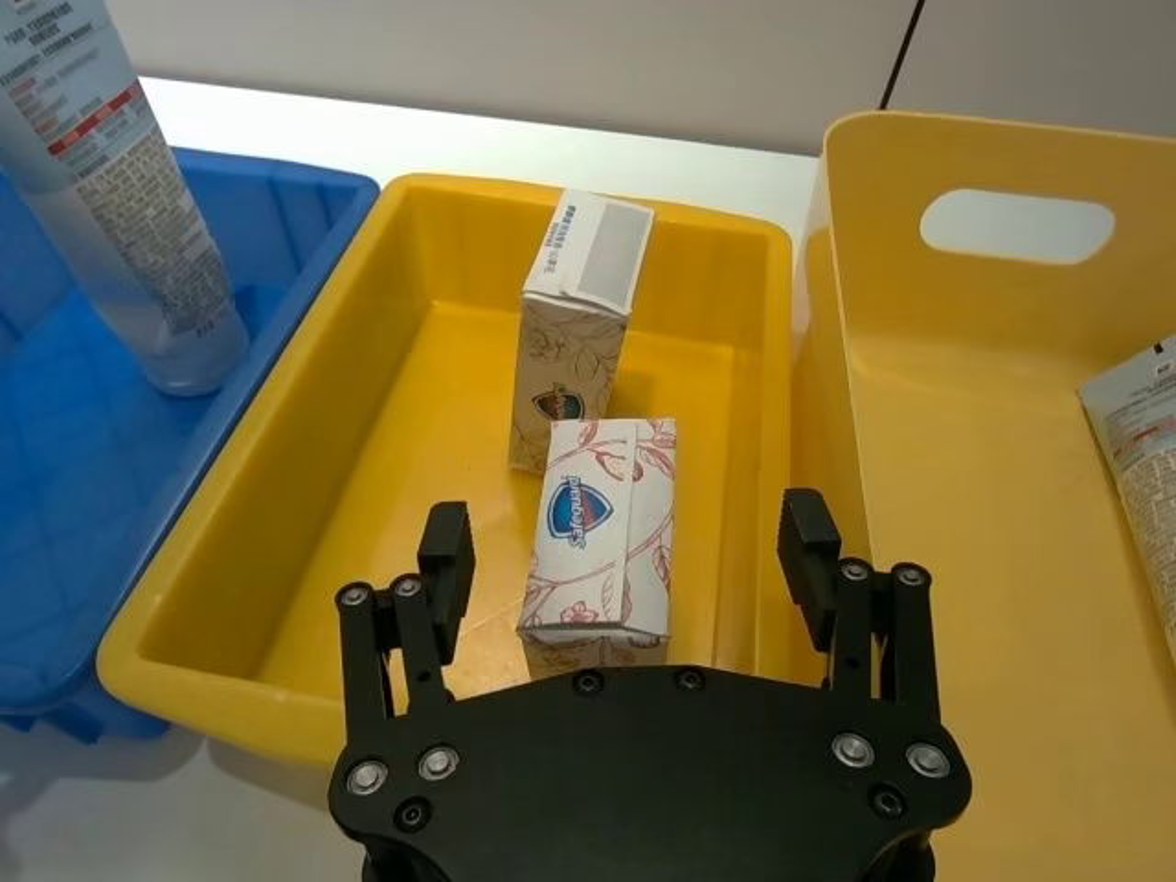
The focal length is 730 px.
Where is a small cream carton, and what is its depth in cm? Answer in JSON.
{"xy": [581, 283], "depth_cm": 22.5}
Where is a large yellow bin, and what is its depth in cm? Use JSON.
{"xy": [945, 441], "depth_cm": 33.1}
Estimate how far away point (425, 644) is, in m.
0.140
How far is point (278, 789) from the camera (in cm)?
23.1
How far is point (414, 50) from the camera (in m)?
0.451
